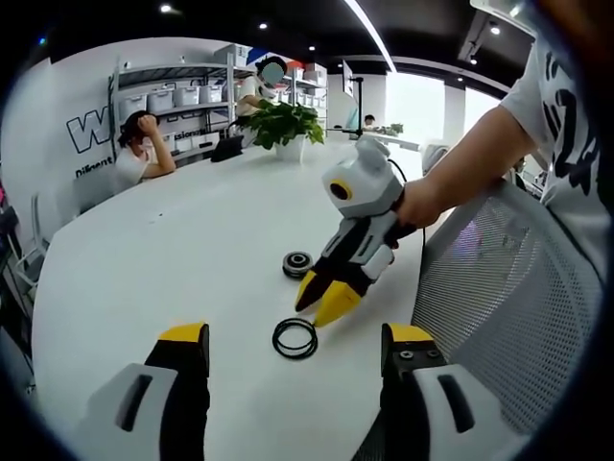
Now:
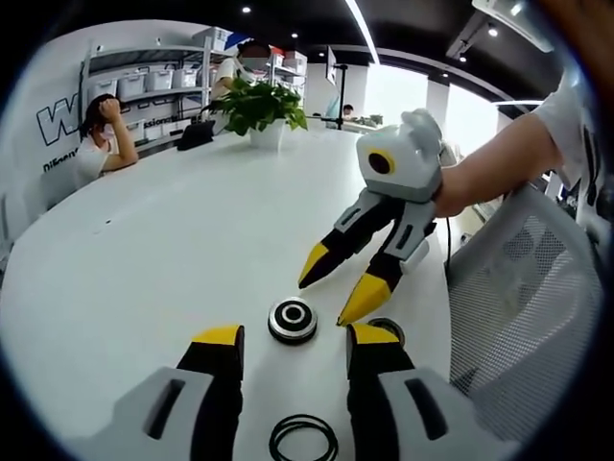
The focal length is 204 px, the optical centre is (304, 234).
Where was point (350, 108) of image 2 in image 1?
[372, 118]
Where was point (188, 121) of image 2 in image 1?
[216, 134]
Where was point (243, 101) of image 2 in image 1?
[267, 120]
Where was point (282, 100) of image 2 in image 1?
[301, 118]
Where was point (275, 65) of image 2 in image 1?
[296, 79]
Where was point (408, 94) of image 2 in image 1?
[426, 100]
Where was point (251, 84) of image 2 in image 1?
[274, 100]
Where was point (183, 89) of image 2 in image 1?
[210, 104]
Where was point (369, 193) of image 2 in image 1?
moved
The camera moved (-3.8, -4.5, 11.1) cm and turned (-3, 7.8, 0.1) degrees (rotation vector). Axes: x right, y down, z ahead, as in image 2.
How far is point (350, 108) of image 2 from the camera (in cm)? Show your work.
In image 1: (372, 118)
Lens distortion: too large to triangulate
Estimated depth ≈ 399.4 cm
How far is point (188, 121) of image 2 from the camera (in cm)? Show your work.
In image 1: (216, 134)
Lens distortion: too large to triangulate
Estimated depth ≈ 198.7 cm
